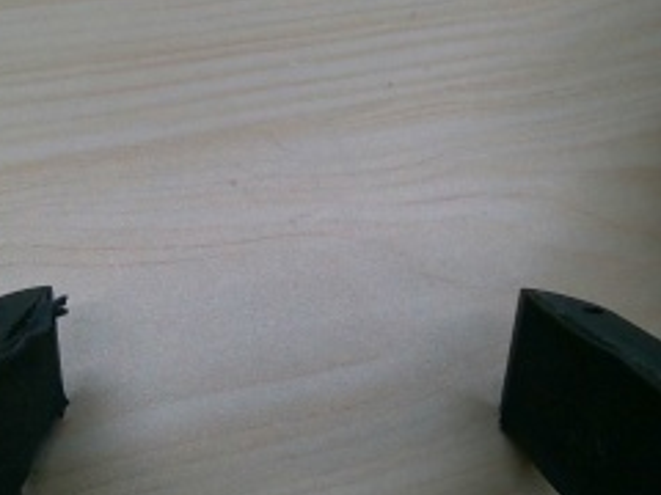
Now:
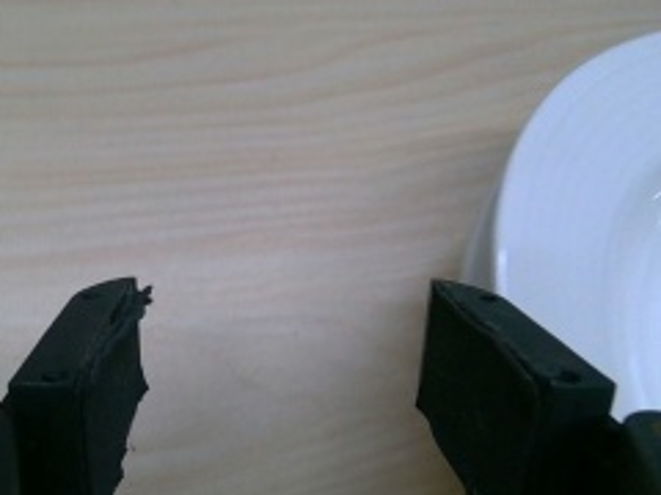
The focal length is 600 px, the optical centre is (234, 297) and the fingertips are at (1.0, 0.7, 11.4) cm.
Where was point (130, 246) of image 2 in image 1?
[249, 125]
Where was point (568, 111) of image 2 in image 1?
out of view
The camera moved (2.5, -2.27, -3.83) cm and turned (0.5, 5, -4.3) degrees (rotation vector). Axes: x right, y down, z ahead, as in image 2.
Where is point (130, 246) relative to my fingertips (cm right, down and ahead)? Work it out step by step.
Match in image 1: (249, 125)
Lens distortion: small
With the camera's turn undone = (249, 125) rotated by (-0.5, -5, 4.3) degrees = (209, 130)
Shift in y = 130 − 246 = -116 px
Pixels from centre = 130 − 297 = -167 px
Depth = (focal length × move down − pixels from centre × move ahead) / shift = (600 × (-2.27) − (-167) × (-3.83)) / (-116) = (-1362 − 639.61) / (-116) = -2001.61 / (-116) = 17.3 cm
Right of the camera = (x − centre x) × depth / focal length = (130 − 234) × 17.3 / 600 = -3.0 cm
Down from the camera = (y − centre y) × depth / focal length = (246 − 297) × 17.3 / 600 = -1.5 cm
Offset = (right, down, depth) − fingertips = (-3.0, -1.5, 17.3) − (1.0, 0.7, 11.4) = (-4.0, -2.2, 5.9) cm
If I closed now, would that point be between the fingertips? no
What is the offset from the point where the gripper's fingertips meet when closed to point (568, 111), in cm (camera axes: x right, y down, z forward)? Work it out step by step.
Match in image 1: out of view, so can't triangulate
Depth by eye ≈ 15.6 cm
Right of the camera = (x − centre x) × depth / focal length = (568 − 234) × 15.6 / 600 = 8.7 cm
Down from the camera = (y − centre y) × depth / focal length = (111 − 297) × 15.6 / 600 = -4.8 cm
Offset = (right, down, depth) − fingertips = (8.7, -4.8, 15.6) − (1.0, 0.7, 11.4) = (7.7, -5.5, 4.2) cm
If I closed now, would that point be between the fingertips? no
